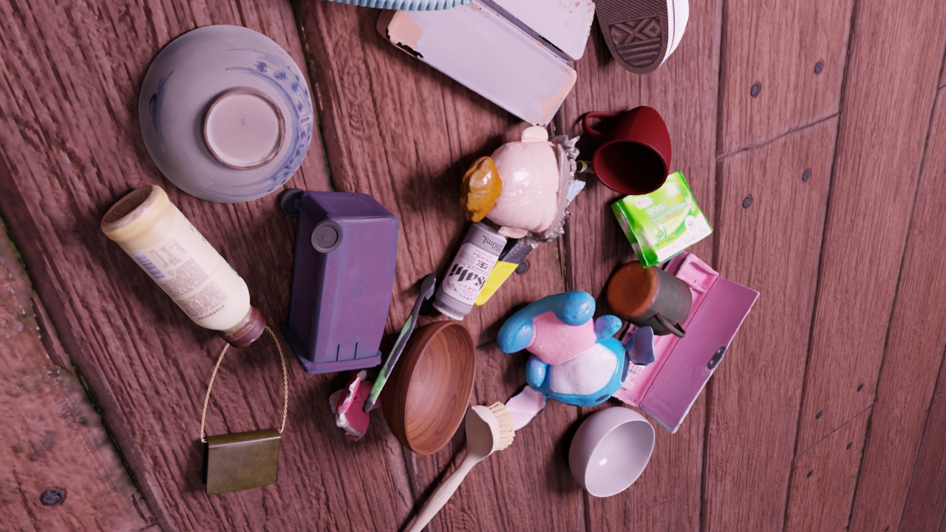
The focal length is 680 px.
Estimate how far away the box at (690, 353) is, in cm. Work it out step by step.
Endpoints: (718, 272), (640, 409)
True size ≈ 22.0 cm
Apparent size = √((718 - 640)² + (409 - 272)²) = 158 px
Depth = focal length × true size / apparent size = 680 × 22.0 / 158 = 94.7 cm
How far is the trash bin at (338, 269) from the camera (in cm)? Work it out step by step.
Endpoints: (338, 192), (338, 371)
True size ≈ 17.1 cm
Apparent size = 371 - 192 = 179 px
Depth = focal length × true size / apparent size = 680 × 17.1 / 179 = 65.0 cm
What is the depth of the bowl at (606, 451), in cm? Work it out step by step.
Endpoints: (611, 406), (611, 495)
True size ≈ 13.0 cm
Apparent size = 495 - 406 = 89 px
Depth = focal length × true size / apparent size = 680 × 13.0 / 89 = 99.3 cm
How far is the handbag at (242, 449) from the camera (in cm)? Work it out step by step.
Endpoints: (266, 325), (265, 486)
True size ≈ 16.3 cm
Apparent size = √((266 - 265)² + (486 - 325)²) = 161 px
Depth = focal length × true size / apparent size = 680 × 16.3 / 161 = 68.8 cm
